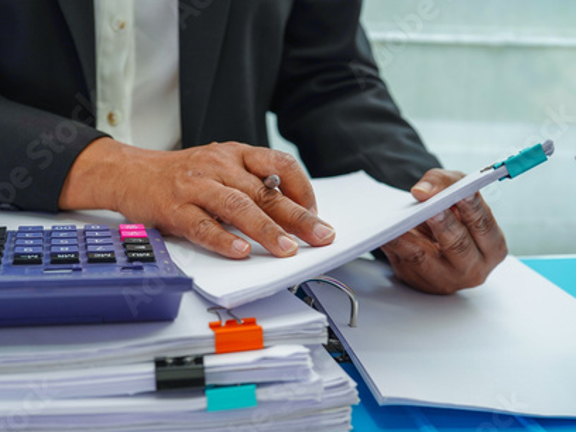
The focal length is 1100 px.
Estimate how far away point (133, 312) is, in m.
0.534
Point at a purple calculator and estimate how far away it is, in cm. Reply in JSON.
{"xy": [43, 278], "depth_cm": 51.1}
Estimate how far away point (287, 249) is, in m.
0.615
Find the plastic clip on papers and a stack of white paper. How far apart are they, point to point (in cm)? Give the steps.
Plastic clip on papers: at (236, 333), depth ≈ 53.0 cm
Stack of white paper: at (117, 384), depth ≈ 51.7 cm
Offset across the image ≈ 6.1 cm
Depth offset = 53.0 - 51.7 = 1.3 cm
Total distance = sqrt(offset across the image^2 + depth offset^2) = sqrt(6.1^2 + 1.3^2) = 6.2 cm
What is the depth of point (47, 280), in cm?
50.9
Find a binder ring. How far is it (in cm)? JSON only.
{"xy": [339, 287], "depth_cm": 61.9}
